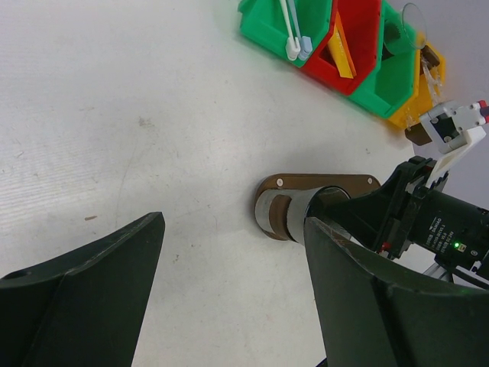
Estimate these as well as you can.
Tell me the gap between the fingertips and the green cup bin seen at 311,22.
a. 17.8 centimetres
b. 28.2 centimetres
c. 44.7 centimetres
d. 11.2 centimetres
c

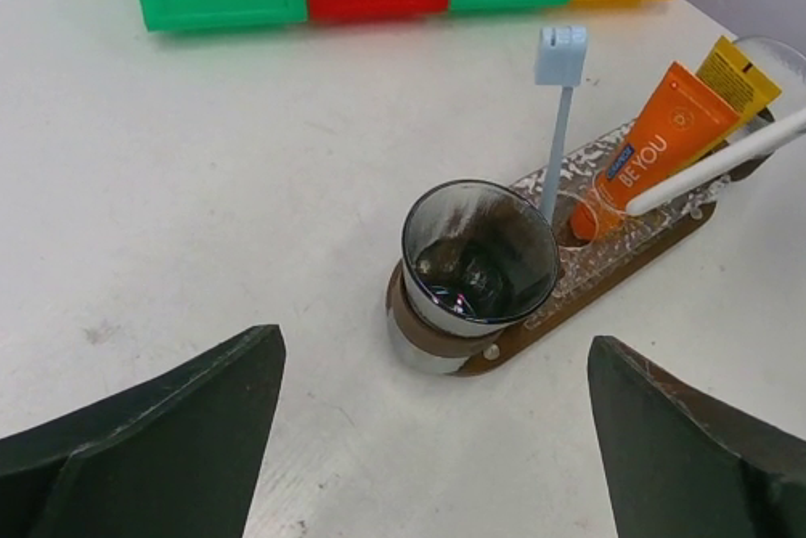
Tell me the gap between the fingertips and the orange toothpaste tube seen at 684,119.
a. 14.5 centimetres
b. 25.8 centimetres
b

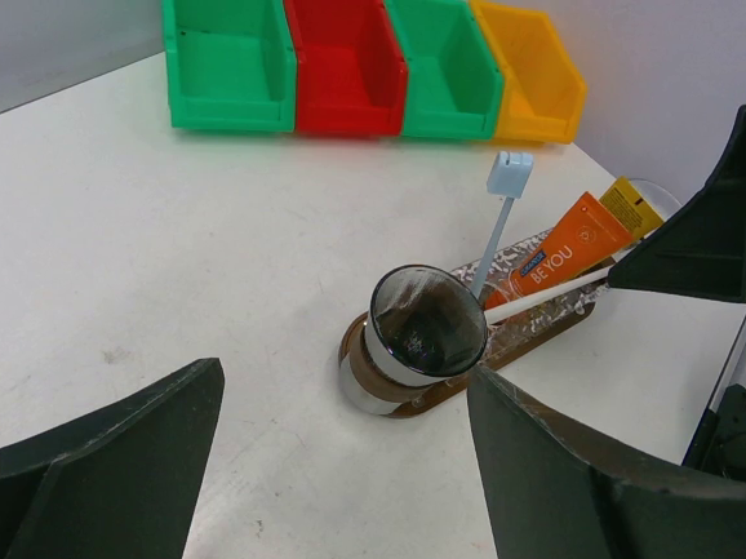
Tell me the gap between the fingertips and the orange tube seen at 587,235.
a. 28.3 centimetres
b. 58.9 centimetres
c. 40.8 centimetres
a

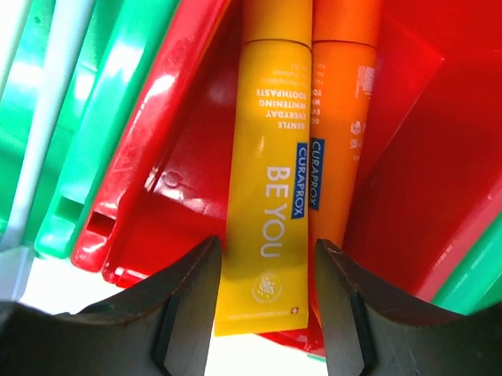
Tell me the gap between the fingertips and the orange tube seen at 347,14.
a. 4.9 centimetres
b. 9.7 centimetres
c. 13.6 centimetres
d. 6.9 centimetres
b

